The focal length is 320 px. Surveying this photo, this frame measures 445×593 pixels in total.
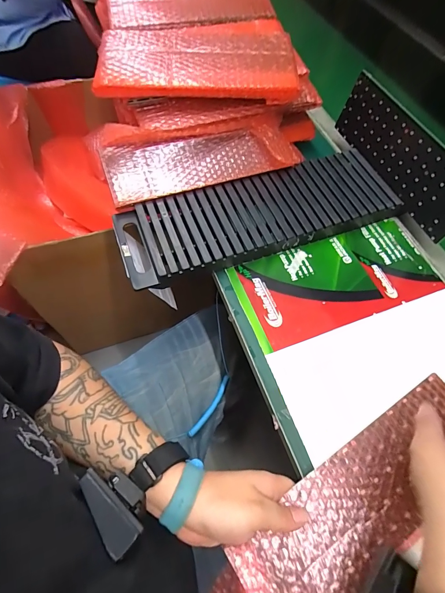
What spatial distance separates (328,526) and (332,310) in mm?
242

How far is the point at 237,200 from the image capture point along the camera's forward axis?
496 millimetres

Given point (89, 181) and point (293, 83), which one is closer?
point (293, 83)

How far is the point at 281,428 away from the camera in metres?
0.364

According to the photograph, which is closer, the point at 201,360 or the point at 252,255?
the point at 252,255

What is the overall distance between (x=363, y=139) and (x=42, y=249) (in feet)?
2.104

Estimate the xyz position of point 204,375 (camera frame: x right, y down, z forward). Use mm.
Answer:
(-32, 140, 570)

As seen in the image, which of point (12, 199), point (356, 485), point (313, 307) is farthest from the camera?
point (12, 199)

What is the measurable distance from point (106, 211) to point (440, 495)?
3.397 feet

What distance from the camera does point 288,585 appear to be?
0.921ft

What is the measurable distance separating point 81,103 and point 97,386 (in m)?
1.011

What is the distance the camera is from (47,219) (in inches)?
33.25

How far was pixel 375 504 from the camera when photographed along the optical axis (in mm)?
316

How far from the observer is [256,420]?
958mm

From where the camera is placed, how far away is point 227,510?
0.898ft

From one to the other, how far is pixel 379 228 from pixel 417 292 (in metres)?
0.119

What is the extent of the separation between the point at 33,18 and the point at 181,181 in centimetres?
102.5

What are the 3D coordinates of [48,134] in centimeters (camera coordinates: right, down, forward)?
(-57.7, -53.6, 106.5)

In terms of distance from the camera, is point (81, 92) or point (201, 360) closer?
point (201, 360)

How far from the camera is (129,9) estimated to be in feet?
1.857

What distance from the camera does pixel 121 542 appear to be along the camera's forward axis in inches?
10.13

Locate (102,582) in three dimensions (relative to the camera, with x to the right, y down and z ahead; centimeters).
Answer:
(-8.4, 20.2, 22.7)

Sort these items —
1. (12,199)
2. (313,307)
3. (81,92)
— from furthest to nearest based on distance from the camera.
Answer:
1. (81,92)
2. (12,199)
3. (313,307)
